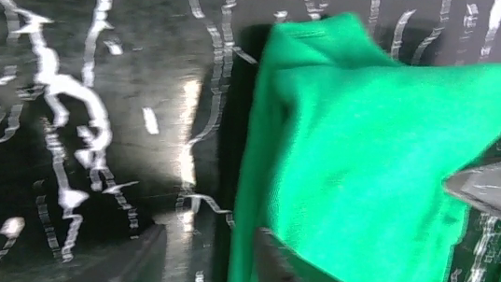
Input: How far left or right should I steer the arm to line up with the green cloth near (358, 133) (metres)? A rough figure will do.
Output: For the green cloth near (358, 133): 0.07 metres to the right.
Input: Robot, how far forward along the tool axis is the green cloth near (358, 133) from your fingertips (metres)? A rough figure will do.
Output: 0.04 metres in the pointing direction.
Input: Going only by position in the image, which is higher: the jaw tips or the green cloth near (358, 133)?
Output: The green cloth near (358, 133) is higher in the image.
